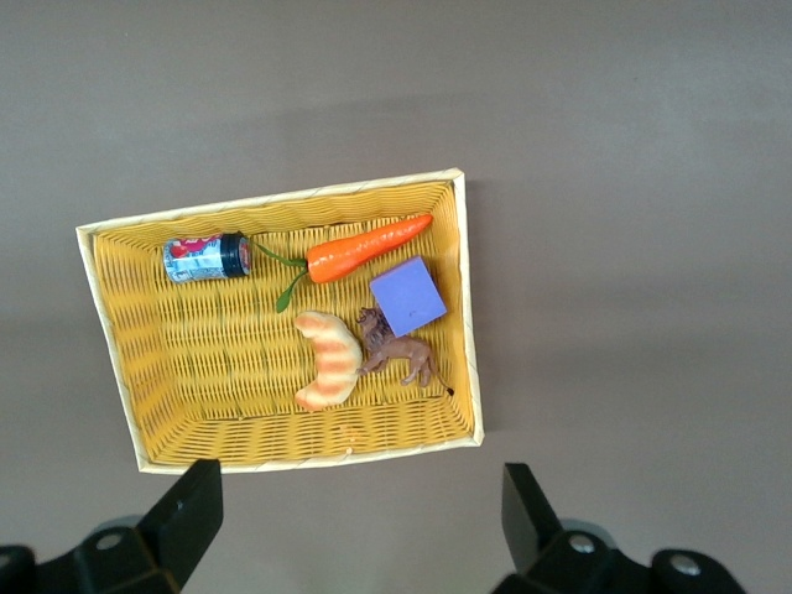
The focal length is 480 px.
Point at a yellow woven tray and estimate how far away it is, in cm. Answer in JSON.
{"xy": [210, 365], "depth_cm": 56.6}
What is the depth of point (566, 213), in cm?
52.9
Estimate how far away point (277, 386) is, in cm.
56.9
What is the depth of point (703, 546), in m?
0.606
